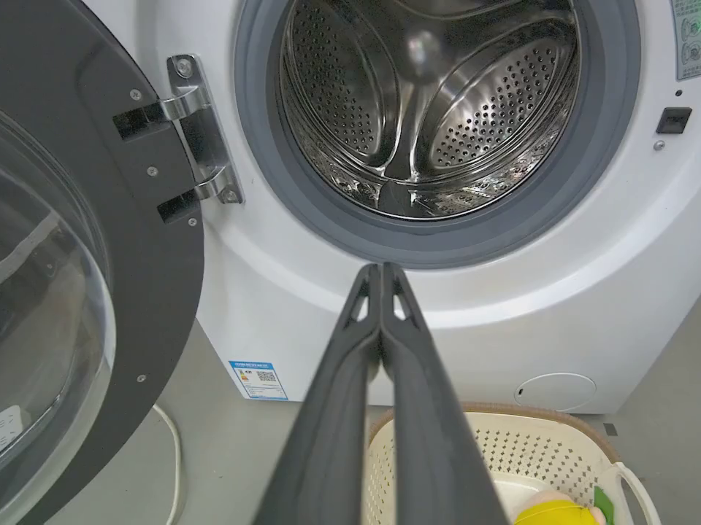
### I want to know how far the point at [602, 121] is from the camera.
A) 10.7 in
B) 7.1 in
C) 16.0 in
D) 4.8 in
A) 10.7 in

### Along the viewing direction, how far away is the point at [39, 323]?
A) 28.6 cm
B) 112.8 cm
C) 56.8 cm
A) 28.6 cm

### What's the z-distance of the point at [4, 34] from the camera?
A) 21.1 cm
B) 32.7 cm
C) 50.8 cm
A) 21.1 cm

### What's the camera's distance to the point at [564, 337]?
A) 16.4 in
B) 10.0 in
A) 16.4 in

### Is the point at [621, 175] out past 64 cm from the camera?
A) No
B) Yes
A) No

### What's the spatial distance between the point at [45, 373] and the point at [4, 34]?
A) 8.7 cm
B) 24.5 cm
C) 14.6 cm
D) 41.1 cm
B) 24.5 cm

